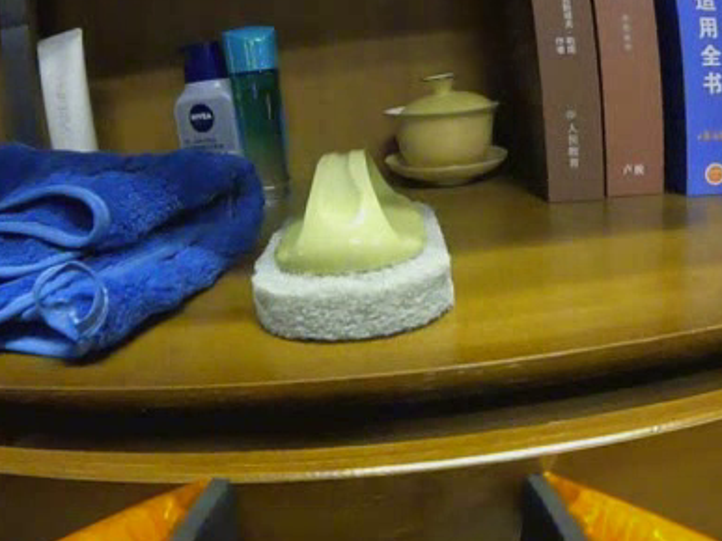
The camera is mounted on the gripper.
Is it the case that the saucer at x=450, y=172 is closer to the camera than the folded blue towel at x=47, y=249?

no

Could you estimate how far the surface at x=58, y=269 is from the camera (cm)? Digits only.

21.0

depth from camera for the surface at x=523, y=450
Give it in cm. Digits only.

12.9

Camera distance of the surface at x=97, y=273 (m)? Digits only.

0.216

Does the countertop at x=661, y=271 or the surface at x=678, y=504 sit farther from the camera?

countertop at x=661, y=271

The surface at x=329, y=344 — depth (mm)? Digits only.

201

